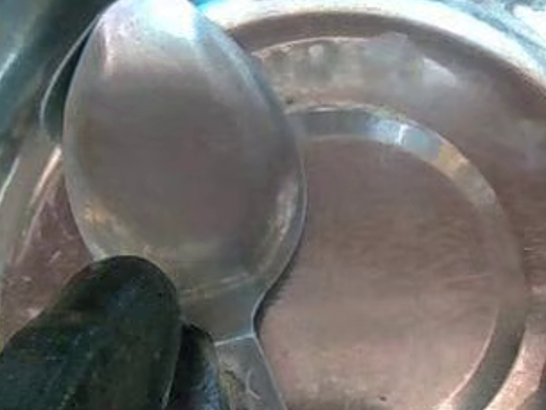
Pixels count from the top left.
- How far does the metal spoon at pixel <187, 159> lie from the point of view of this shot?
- 11.7 cm
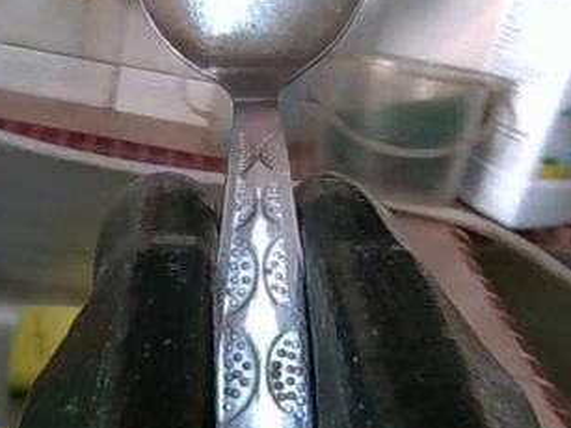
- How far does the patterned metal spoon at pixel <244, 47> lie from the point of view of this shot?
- 11.5 cm
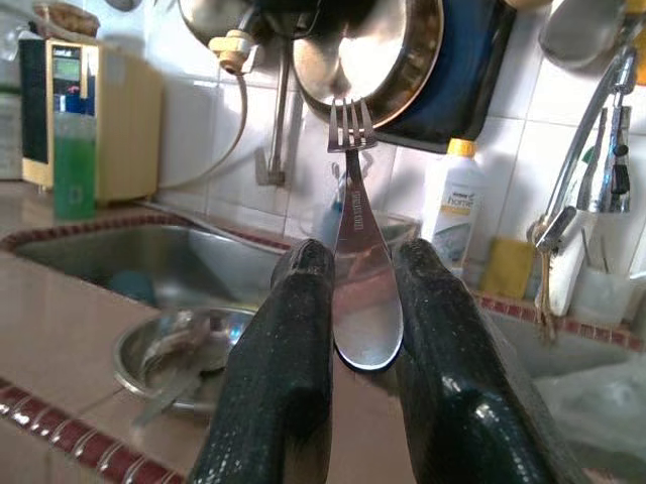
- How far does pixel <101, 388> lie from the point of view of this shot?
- 27.7 cm
